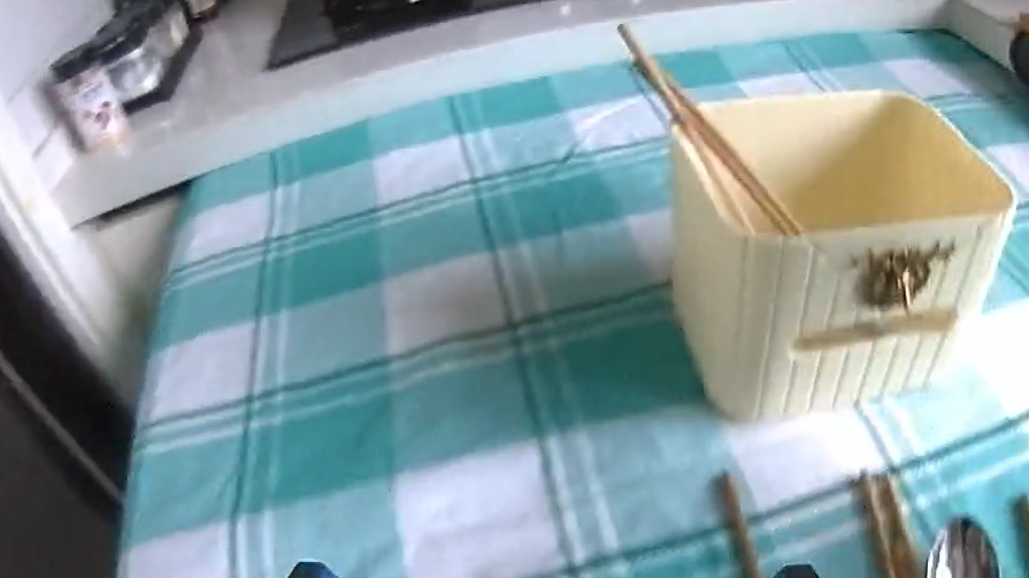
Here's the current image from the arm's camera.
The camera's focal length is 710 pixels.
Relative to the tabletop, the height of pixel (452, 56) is 5.2 centimetres.
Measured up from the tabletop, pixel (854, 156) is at 8.3 centimetres.
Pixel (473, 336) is 0.0 centimetres above the tabletop.
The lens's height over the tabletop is 31.1 centimetres.
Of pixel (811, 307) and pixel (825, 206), pixel (825, 206) is lower.
